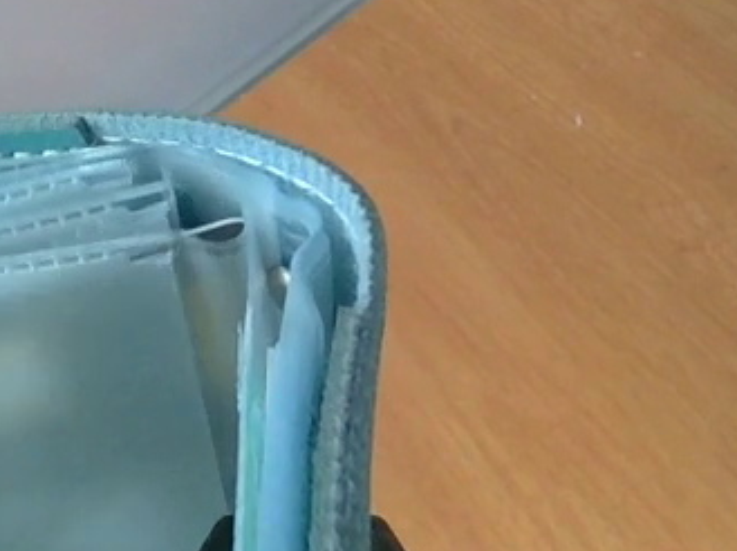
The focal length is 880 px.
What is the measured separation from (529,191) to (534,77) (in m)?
0.09

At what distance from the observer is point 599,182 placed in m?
0.54

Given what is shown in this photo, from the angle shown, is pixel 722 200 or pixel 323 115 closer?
pixel 722 200

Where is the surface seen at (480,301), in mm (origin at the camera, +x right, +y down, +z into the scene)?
(65, 15, 529)

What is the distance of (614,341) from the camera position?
1.621 ft

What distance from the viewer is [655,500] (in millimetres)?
452

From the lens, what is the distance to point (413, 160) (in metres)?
0.59

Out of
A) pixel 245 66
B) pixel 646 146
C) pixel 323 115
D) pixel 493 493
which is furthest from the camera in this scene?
pixel 245 66

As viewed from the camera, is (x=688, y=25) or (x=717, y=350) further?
(x=688, y=25)

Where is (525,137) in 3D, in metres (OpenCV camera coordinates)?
(0.099, -0.088, 0.571)

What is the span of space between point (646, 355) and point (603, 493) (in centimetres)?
7.9

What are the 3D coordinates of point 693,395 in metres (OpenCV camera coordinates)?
(0.166, 0.061, 0.469)

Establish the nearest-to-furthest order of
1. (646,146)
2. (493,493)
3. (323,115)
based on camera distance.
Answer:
1. (493,493)
2. (646,146)
3. (323,115)

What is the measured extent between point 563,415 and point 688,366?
6.9 centimetres

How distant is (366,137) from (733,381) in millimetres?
279

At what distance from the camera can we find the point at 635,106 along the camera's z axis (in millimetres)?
558

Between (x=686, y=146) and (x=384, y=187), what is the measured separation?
186 millimetres

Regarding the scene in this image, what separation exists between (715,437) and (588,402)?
0.06 m

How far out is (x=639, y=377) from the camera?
1.580ft

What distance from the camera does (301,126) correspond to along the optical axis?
2.073 feet

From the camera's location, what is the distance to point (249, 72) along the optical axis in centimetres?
72.0

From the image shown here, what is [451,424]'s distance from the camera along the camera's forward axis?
1.636ft
